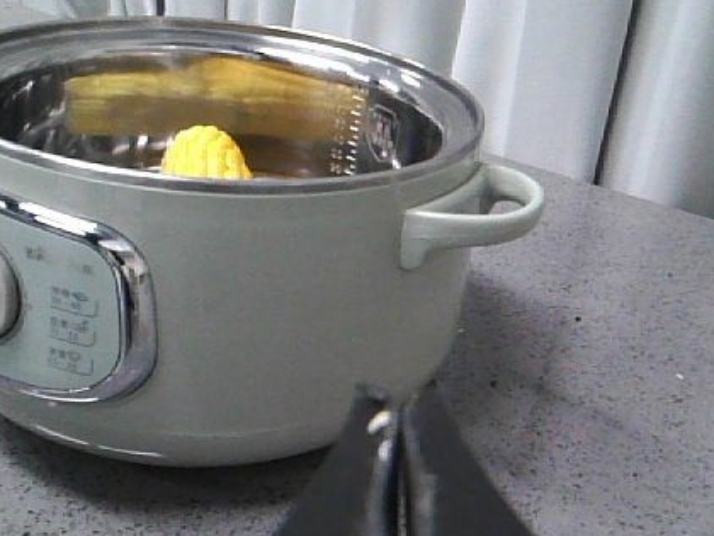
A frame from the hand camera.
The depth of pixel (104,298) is 28.4 cm.
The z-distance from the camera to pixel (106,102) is 45.6 cm.
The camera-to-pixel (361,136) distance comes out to 47.3 cm.
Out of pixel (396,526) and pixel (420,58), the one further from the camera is pixel (420,58).
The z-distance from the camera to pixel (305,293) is 30.1 cm.
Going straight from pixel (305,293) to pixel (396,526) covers 20.8 cm.
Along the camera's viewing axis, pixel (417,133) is 42.5 cm out.
